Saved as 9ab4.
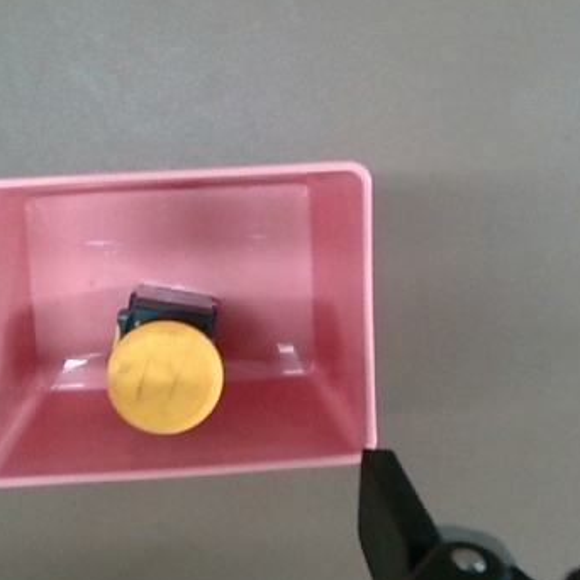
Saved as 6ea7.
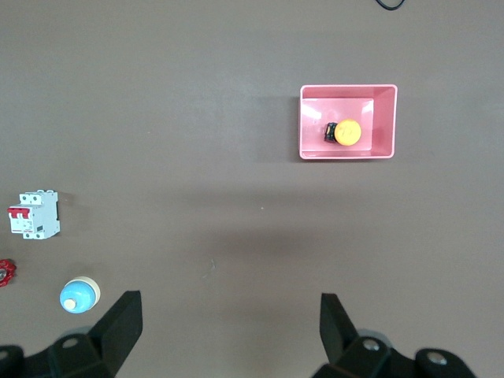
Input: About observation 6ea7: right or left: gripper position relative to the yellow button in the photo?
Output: Left.
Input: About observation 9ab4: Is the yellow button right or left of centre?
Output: Left.
